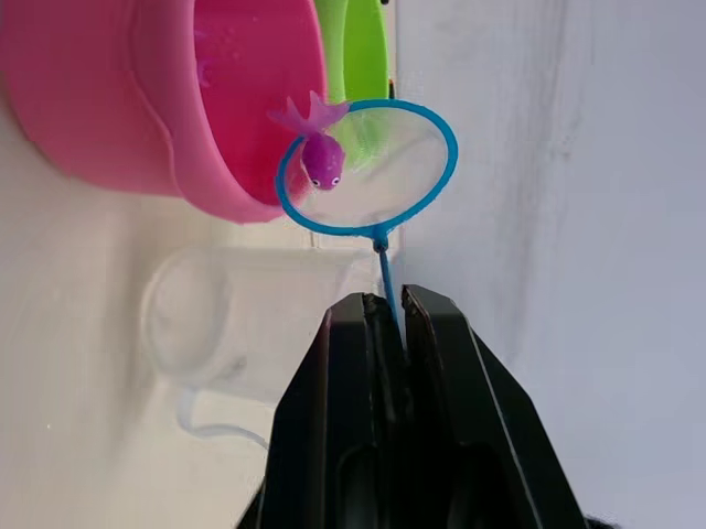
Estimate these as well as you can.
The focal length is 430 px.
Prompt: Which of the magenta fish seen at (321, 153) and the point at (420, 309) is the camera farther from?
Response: magenta fish seen at (321, 153)

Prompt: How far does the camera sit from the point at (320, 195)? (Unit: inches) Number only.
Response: 6.8

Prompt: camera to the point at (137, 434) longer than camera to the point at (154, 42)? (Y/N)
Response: Y

